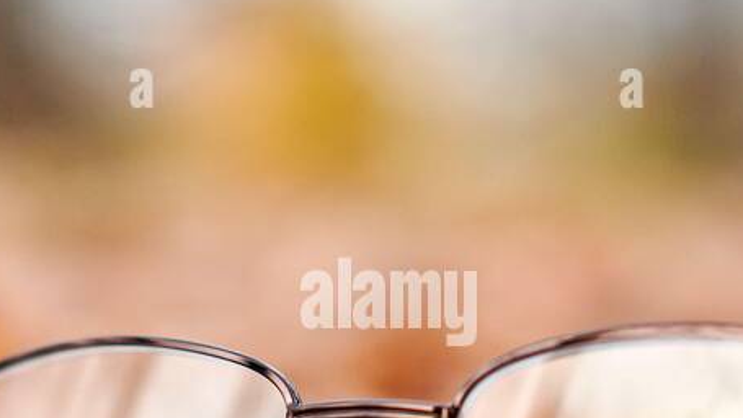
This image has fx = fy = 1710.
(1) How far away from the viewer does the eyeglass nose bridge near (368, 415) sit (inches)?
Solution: roughly 8.8 in
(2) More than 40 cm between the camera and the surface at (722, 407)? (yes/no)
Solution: no
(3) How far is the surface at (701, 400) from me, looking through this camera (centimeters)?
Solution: roughly 21.3 cm
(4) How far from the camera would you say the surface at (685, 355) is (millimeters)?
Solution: roughly 217 mm
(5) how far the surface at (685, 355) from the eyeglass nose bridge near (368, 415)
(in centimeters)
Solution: roughly 4.1 cm
